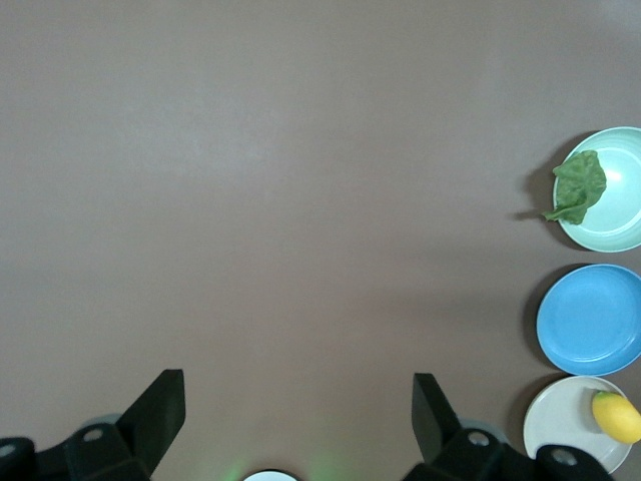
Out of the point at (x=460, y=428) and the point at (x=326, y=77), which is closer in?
The closer one is the point at (x=460, y=428).

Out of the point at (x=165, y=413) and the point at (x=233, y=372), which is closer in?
The closer one is the point at (x=165, y=413).

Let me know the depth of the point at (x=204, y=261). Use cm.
65.9 cm from the camera.

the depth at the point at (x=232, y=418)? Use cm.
Maybe 70.4 cm.

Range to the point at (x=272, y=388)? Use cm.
69.4 cm, roughly.

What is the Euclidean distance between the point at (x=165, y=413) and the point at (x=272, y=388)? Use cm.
Just about 59.6 cm.

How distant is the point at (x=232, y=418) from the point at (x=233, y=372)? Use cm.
Roughly 9.0 cm in a straight line.

